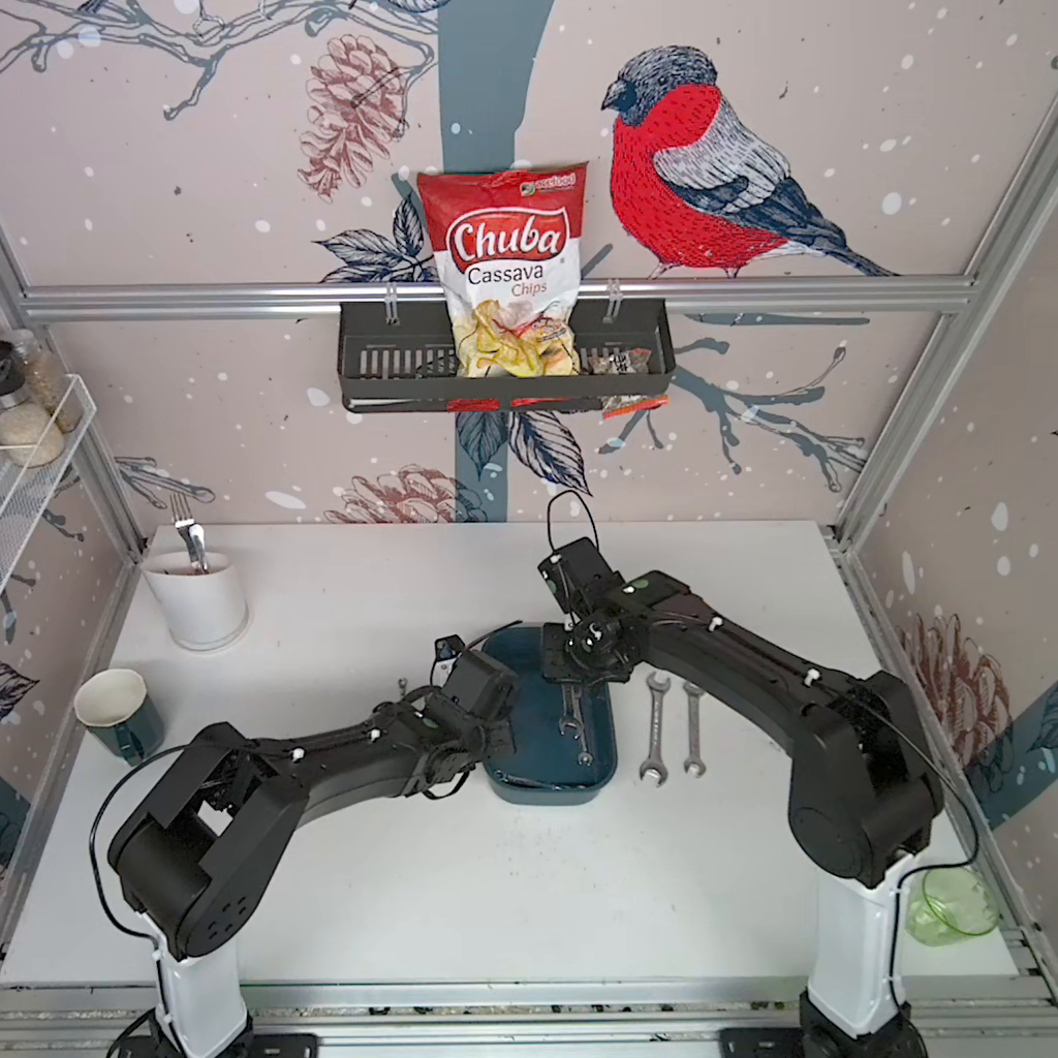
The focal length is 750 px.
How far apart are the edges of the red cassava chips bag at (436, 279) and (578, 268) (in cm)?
16.1
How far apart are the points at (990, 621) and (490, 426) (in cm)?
72.4
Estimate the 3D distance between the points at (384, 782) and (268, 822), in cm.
16.5
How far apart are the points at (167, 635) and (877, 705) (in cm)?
91.7
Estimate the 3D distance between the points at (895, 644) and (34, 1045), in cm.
123.8
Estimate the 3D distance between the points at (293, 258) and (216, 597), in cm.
44.8
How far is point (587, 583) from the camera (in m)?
0.76
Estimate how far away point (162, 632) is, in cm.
110.4
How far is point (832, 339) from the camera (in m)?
1.05
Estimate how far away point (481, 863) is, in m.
0.89
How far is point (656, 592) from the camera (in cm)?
69.5
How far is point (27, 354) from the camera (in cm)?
85.7
